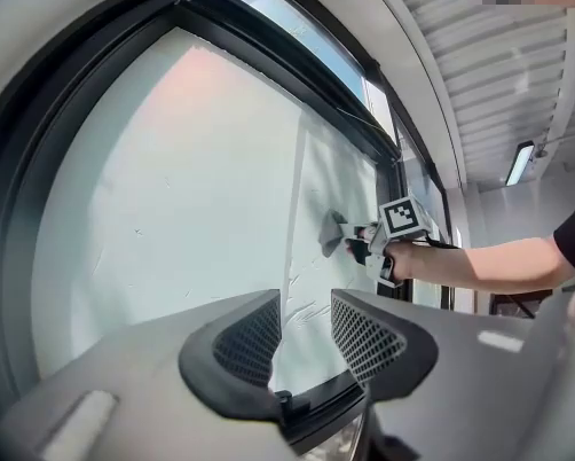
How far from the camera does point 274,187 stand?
34.0 centimetres

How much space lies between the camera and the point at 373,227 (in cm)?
30.6

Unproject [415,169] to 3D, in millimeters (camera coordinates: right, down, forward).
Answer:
(1265, -579, 1373)

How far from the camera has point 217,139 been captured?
273 millimetres

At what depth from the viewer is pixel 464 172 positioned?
170.6 cm

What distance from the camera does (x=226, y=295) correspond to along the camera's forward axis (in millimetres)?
272

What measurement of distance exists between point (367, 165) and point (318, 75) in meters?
0.39

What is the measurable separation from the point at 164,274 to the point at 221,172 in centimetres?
18.3

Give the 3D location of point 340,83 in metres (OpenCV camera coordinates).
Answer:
(0.137, -0.392, 0.348)

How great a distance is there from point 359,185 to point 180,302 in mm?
564

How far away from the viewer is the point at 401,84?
0.86 metres

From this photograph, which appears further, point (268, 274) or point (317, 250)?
point (317, 250)

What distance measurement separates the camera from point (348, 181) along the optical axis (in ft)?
1.64

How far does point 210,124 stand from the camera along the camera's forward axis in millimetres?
266

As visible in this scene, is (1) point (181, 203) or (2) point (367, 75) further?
(2) point (367, 75)

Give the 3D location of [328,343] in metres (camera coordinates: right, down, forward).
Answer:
(0.095, 0.285, 0.395)

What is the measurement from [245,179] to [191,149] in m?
0.11

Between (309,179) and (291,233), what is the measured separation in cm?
14.4

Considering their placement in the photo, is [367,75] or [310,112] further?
[367,75]

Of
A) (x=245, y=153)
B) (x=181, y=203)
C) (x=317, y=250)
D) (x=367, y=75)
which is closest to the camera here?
(x=181, y=203)

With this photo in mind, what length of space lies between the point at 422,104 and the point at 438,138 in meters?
0.55

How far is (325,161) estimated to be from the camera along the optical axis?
44.5 cm

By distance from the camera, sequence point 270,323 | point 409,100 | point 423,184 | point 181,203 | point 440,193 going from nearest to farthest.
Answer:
point 270,323
point 181,203
point 409,100
point 423,184
point 440,193
